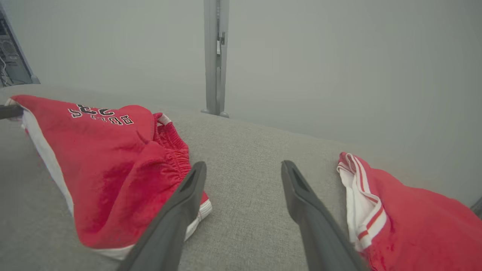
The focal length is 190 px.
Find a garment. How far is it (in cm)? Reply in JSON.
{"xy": [109, 158], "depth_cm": 15.2}
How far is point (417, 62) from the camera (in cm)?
46.0
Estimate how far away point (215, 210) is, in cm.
20.0
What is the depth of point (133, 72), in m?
0.72
